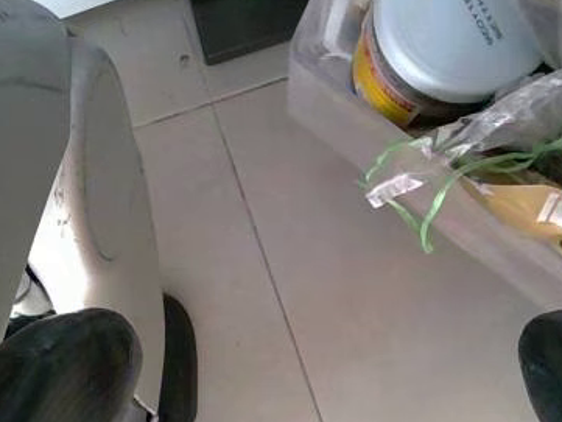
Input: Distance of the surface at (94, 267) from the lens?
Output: 222 mm.
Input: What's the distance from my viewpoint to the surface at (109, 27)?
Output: 667 mm.
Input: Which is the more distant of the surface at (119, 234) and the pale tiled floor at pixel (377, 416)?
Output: The pale tiled floor at pixel (377, 416).
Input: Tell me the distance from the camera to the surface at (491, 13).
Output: 314 mm.
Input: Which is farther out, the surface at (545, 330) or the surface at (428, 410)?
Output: The surface at (428, 410).
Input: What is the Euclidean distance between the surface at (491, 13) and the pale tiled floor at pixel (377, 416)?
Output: 352 mm.
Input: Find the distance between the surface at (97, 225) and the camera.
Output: 221 mm.
